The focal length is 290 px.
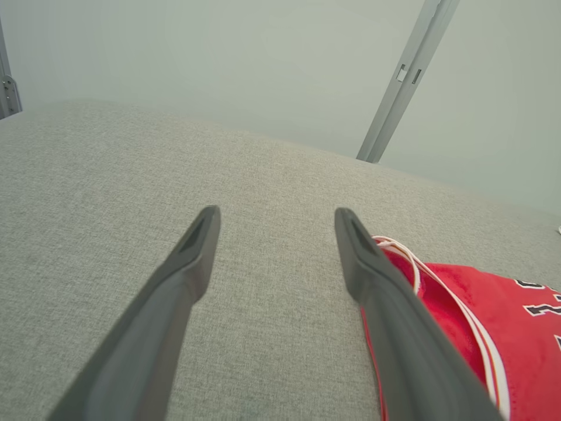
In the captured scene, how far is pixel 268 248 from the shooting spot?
0.252m

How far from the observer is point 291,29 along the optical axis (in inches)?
24.89

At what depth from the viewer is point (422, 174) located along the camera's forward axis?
0.844 meters

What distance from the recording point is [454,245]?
328 mm

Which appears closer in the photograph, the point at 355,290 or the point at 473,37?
the point at 355,290

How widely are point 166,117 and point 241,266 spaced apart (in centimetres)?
30.9

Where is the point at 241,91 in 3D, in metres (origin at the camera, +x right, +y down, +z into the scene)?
(-0.099, -0.305, 0.713)

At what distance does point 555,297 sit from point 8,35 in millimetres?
1125

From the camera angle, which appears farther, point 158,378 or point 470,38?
point 470,38

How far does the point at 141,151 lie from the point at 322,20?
0.530 meters

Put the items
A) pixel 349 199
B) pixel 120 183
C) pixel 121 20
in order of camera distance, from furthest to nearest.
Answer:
pixel 121 20, pixel 349 199, pixel 120 183

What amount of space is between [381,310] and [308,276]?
0.563ft

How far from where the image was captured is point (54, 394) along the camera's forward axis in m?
0.144

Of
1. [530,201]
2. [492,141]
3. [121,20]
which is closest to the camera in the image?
[121,20]

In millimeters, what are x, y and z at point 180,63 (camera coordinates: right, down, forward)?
(-247, -363, 676)

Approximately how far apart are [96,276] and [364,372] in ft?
0.644

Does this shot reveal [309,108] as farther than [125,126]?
Yes

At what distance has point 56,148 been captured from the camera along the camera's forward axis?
0.296 meters

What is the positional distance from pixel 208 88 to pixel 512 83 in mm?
755

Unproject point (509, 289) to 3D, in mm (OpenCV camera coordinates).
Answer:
(196, 68, 247)

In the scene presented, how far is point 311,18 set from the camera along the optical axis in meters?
0.619

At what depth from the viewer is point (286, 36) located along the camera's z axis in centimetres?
64.1

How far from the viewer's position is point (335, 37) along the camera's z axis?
64.0cm
